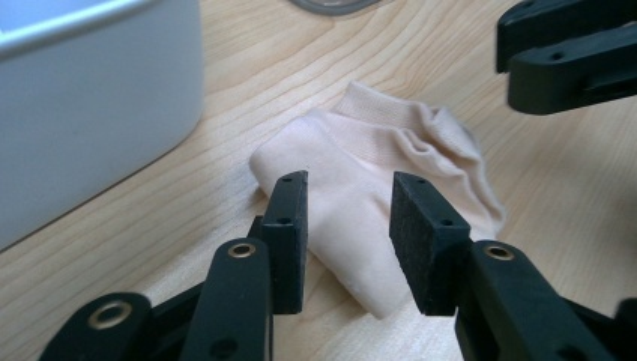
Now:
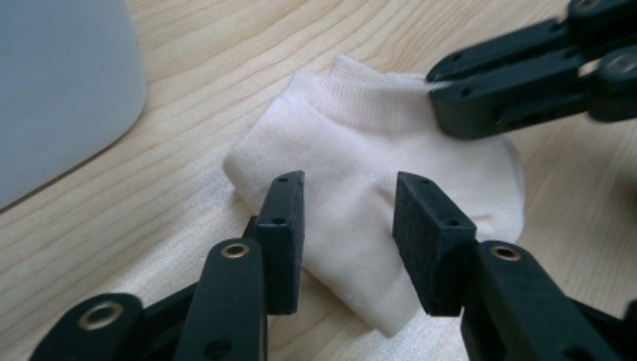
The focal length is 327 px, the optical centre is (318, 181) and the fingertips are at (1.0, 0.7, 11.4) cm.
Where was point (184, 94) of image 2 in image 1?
[230, 106]
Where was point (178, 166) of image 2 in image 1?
[227, 167]
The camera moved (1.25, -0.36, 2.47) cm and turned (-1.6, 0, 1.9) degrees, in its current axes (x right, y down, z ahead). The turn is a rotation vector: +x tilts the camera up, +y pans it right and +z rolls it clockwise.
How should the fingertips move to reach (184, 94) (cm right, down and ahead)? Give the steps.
Match in image 1: (230, 106)
Lens distortion: small
With the camera's turn undone = (230, 106) rotated by (1.6, 0, -1.9) degrees = (227, 99)
Shift in x = 227 - 184 = 43 px
Pixels from centre = 227 - 318 = -91 px
Depth = (focal length · move right - pixels from centre · move ahead) / shift = (327 · 1.25 - (-91) · 2.47) / 43 = (408.75 - (-224.77)) / 43 = 633.52 / 43 = 14.7 cm
Right of the camera = (x - centre x) · depth / focal length = (184 - 318) · 14.7 / 327 = -6.0 cm
Down from the camera = (y - centre y) · depth / focal length = (94 - 181) · 14.7 / 327 = -3.9 cm
From the fingertips = (right, down, depth) - fingertips = (-6.0, -3.9, 14.7) - (1.0, 0.7, 11.4) = (-7.0, -4.6, 3.3) cm
Would the fingertips close on that exact spot? no
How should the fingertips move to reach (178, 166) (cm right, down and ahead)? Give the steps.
Match in image 1: (227, 167)
Lens distortion: small
With the camera's turn undone = (227, 167) rotated by (1.6, 0, -1.9) degrees = (226, 161)
Shift in x = 226 - 178 = 48 px
Pixels from centre = 226 - 318 = -92 px
Depth = (focal length · move right - pixels from centre · move ahead) / shift = (327 · 1.25 - (-92) · 2.47) / 48 = (408.75 - (-227.24)) / 48 = 635.99 / 48 = 13.2 cm
Right of the camera = (x - centre x) · depth / focal length = (178 - 318) · 13.2 / 327 = -5.7 cm
Down from the camera = (y - centre y) · depth / focal length = (166 - 181) · 13.2 / 327 = -0.6 cm
From the fingertips = (right, down, depth) - fingertips = (-5.7, -0.6, 13.2) - (1.0, 0.7, 11.4) = (-6.7, -1.3, 1.8) cm
Would the fingertips close on that exact spot? no
